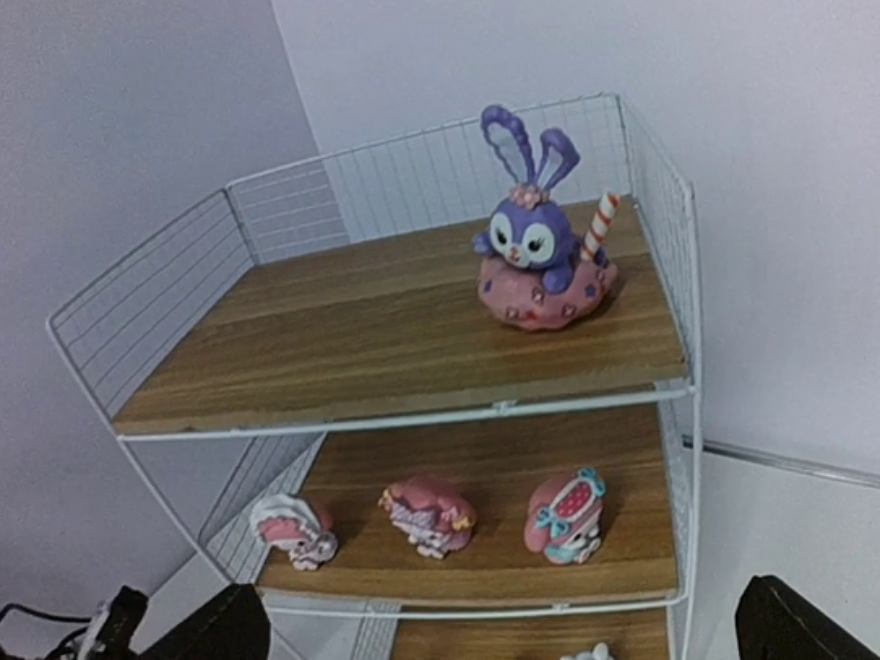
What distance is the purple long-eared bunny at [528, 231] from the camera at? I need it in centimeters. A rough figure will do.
21cm.

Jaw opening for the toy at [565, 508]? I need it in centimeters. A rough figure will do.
4cm.

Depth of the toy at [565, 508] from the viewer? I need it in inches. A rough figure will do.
11in.

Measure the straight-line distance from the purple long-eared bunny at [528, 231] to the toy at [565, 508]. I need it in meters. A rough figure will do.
0.15m.

